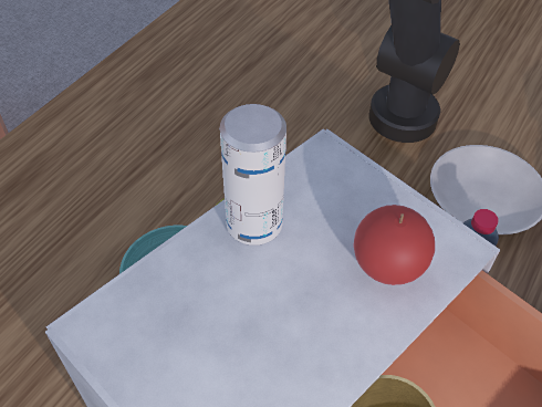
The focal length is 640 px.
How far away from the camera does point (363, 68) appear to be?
43.99 inches

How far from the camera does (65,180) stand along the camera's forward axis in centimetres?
94.5

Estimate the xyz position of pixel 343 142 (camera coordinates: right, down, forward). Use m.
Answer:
(0.077, -0.066, 0.678)

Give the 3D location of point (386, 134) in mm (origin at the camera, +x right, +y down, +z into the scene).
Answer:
(182, -109, 999)

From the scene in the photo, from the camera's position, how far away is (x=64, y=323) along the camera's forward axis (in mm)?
541

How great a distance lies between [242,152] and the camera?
0.49 meters

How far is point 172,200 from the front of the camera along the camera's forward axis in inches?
36.39

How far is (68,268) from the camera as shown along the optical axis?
2.790 feet

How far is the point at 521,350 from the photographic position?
62.2 cm

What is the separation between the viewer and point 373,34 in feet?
3.86

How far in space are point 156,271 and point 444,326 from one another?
30.7 cm

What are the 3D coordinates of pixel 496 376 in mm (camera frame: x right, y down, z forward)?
(225, 173, 631)

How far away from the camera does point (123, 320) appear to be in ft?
1.78
